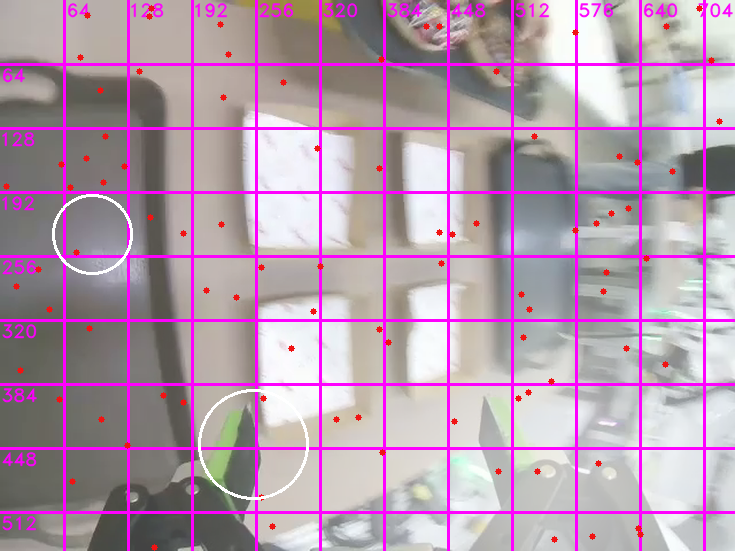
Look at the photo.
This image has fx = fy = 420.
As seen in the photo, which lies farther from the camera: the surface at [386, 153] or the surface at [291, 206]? The surface at [386, 153]
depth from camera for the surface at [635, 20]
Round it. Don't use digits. Two hundred ninety-five centimetres
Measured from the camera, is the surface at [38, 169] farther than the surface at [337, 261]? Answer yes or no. No
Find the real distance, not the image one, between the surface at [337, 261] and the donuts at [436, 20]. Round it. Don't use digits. Thirty-one centimetres
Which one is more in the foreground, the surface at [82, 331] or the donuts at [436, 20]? The surface at [82, 331]
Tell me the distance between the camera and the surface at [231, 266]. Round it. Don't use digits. Thirty-eight centimetres
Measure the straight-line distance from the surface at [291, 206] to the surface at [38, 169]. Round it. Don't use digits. Twenty-five centimetres
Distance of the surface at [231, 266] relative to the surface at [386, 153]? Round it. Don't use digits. Twenty-three centimetres
